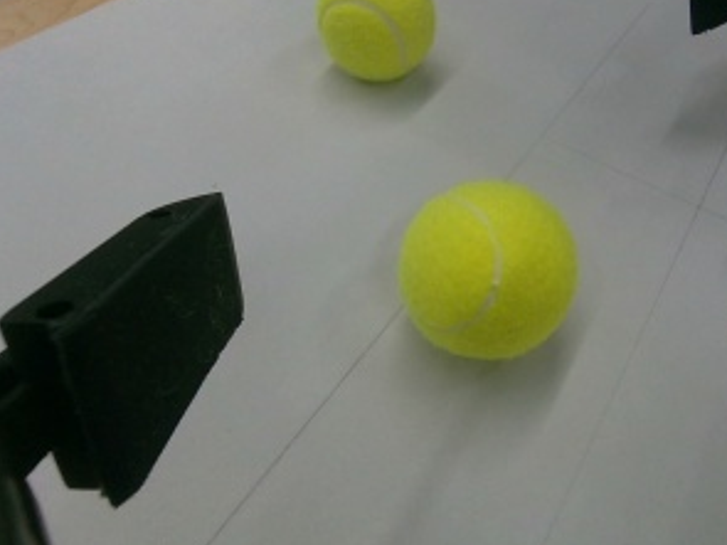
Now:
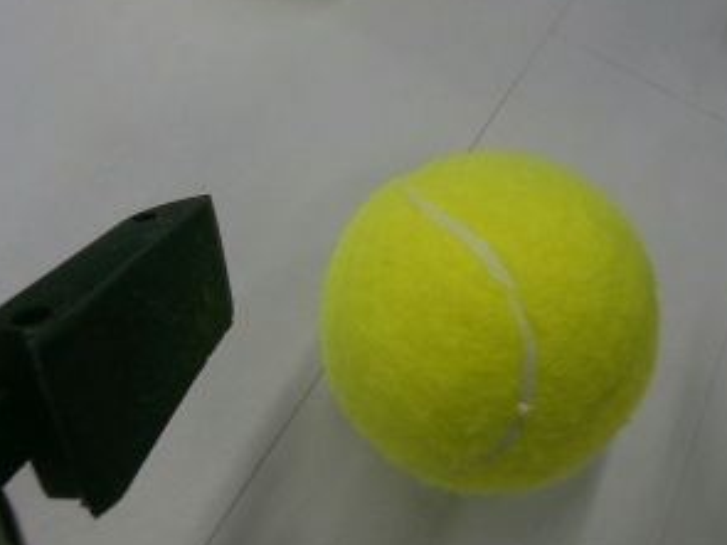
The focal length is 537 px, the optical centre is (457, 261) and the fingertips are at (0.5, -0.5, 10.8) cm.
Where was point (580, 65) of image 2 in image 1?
[561, 155]
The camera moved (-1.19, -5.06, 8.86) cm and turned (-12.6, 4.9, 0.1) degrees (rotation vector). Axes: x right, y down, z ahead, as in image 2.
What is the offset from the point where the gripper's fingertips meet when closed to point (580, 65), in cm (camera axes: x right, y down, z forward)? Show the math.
Same point in image 1: (561, 155)
Lens distortion: small
Without the rotation = (561, 155) rotated by (12.6, -4.9, -0.1) degrees = (519, 27)
Disparity in x = 519 - 580 = -61 px
Pixels from centre = 519 - 457 = 62 px
Depth = (focal length * move right - pixels from centre * move ahead) / disparity = (537 * (-1.19) - 62 * 8.86) / (-61) = (-639.03 - 549.32) / (-61) = -1188.35 / (-61) = 19.5 cm
Right of the camera = (x - centre x) * depth / focal length = (580 - 457) * 19.5 / 537 = 4.5 cm
Down from the camera = (y - centre y) * depth / focal length = (65 - 261) * 19.5 / 537 = -7.1 cm
From the fingertips = (right, down, depth) - fingertips = (4.5, -7.1, 19.5) - (0.5, -0.5, 10.8) = (4.0, -6.6, 8.7) cm
Would the fingertips close on that exact spot? no
